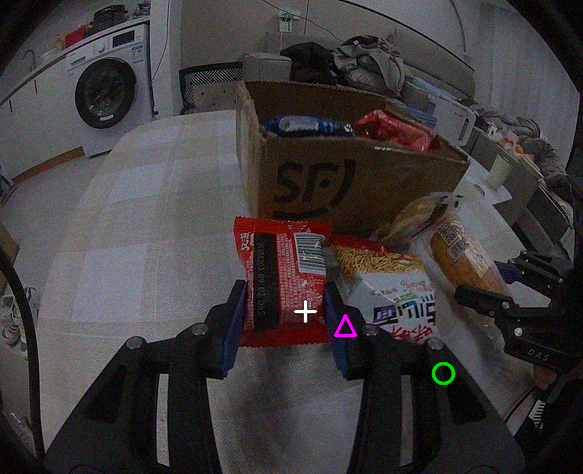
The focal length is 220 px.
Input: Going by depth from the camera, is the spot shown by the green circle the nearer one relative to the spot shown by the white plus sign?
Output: Yep
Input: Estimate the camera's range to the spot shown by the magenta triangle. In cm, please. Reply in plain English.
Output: Approximately 8.2 centimetres.
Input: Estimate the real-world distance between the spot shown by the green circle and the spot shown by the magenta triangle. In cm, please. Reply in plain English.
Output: Straight line: 4.4 centimetres.
